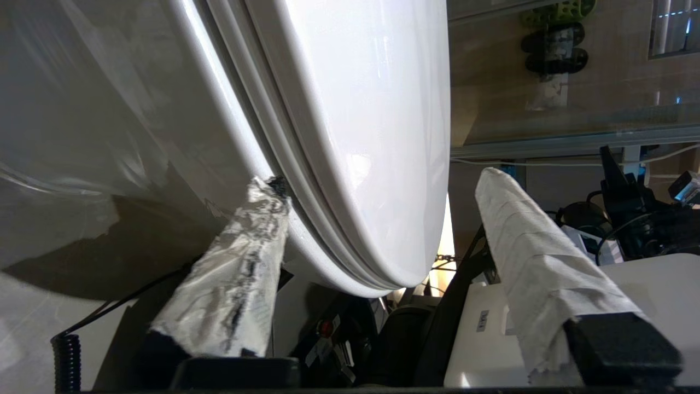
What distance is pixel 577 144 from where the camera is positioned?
1.204 metres

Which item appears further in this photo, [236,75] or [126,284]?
[126,284]

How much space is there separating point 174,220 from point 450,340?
0.471 m

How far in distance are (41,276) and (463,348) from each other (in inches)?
20.97

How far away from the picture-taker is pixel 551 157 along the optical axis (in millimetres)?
1256

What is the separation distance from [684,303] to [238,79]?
1.386ft

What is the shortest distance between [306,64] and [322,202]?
82 mm

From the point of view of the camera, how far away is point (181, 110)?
6.85 inches

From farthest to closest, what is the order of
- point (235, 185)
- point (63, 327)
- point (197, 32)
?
point (63, 327), point (235, 185), point (197, 32)

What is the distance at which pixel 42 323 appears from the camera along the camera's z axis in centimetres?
45.2

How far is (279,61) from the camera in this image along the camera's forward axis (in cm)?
15.9

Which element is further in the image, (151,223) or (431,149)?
(151,223)

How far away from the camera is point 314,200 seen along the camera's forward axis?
21.2cm

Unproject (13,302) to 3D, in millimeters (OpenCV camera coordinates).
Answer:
(-409, 123, 426)

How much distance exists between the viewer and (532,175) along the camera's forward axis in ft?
4.228

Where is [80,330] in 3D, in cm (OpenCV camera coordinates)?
(-37.4, 17.9, 48.5)

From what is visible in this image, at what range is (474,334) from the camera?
0.412 meters

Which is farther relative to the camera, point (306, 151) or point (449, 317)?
point (449, 317)

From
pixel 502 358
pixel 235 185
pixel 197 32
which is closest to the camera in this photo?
pixel 197 32

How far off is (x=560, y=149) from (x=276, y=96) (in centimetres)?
131.6

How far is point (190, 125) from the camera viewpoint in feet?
0.585

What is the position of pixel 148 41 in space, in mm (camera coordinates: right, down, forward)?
(-91, -72, 158)

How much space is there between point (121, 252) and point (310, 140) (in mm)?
496
